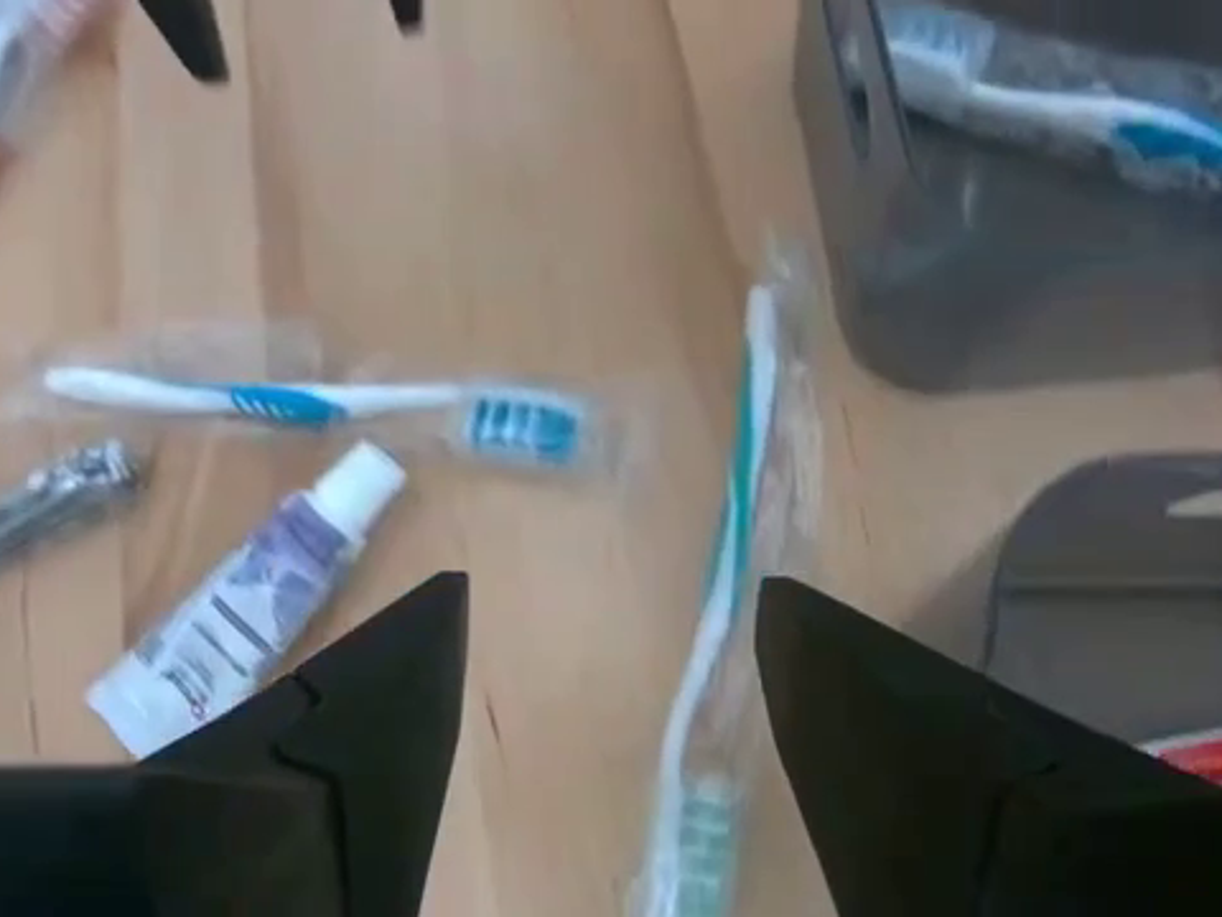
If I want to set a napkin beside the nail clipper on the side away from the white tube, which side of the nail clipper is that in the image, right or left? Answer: Left
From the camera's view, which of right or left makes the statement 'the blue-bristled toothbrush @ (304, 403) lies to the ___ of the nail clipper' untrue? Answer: Left
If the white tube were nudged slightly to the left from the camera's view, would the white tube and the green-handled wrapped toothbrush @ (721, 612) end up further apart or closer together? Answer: Further apart
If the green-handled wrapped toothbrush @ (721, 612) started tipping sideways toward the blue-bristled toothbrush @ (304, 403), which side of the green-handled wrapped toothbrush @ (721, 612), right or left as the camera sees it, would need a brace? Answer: Left
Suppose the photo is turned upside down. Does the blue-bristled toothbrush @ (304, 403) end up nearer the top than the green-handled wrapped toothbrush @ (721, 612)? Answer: No
